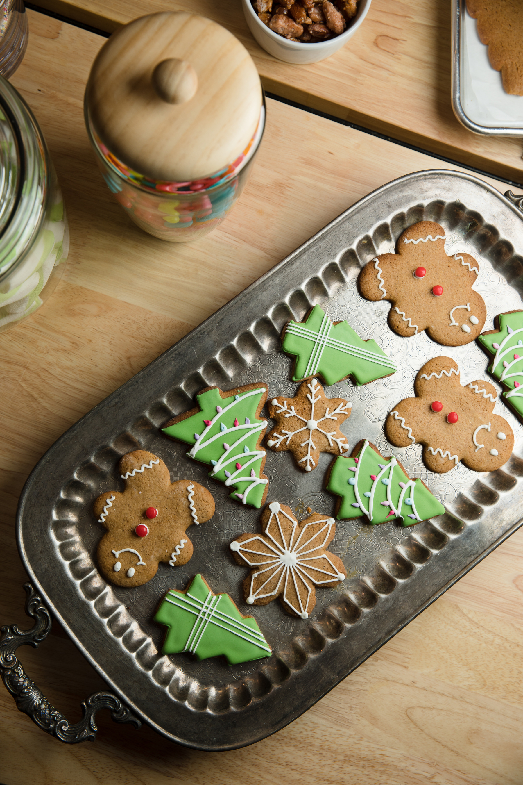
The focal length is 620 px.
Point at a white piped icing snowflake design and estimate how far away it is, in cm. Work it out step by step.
Pixel: (288, 560)
Edges: (245, 600), (333, 519)
Span in pixels = sqrt((333 - 245)^2 + (600 - 519)^2) = 120 px
Physical span ≈ 8.5 cm
Distance = focal length * physical span / span in pixels = 620 * 8.5 / 120 = 43.9 cm
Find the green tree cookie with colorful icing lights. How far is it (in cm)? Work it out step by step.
Pixel: (228, 438)
Edges: (208, 388), (256, 506)
Span in pixels = sqrt((256 - 208)^2 + (506 - 388)^2) = 127 px
Physical span ≈ 9.0 cm
Distance = focal length * physical span / span in pixels = 620 * 9.0 / 127 = 43.9 cm
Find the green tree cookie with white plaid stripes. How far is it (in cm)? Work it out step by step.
Pixel: (209, 625)
Edges: (161, 604), (270, 653)
Span in pixels = sqrt((270 - 161)^2 + (653 - 604)^2) = 120 px
Physical span ≈ 8.3 cm
Distance = focal length * physical span / span in pixels = 620 * 8.3 / 120 = 42.9 cm
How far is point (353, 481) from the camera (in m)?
0.446
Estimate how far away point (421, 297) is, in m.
0.466
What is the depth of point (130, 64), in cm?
32.1
